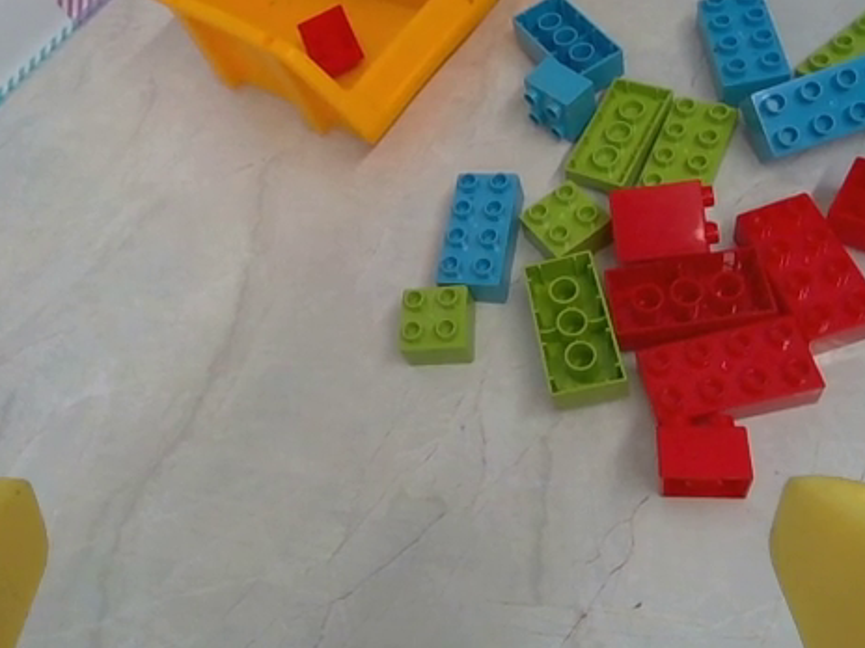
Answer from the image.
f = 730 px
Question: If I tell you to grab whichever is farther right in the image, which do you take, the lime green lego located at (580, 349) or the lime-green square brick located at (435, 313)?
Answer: the lime green lego

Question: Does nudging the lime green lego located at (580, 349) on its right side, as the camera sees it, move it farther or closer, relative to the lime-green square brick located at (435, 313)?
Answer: closer

